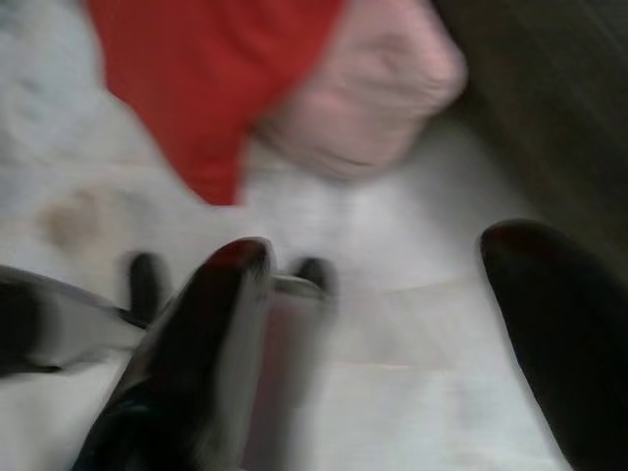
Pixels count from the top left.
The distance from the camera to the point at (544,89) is 27 cm.
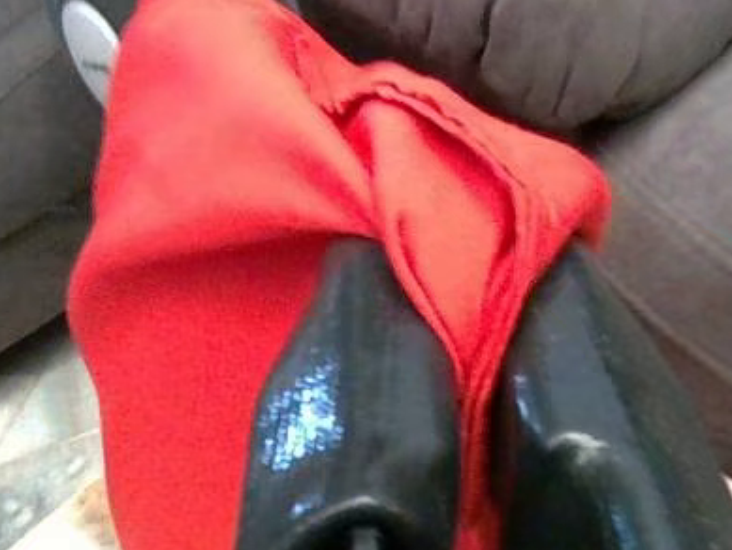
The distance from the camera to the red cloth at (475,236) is 7 cm.
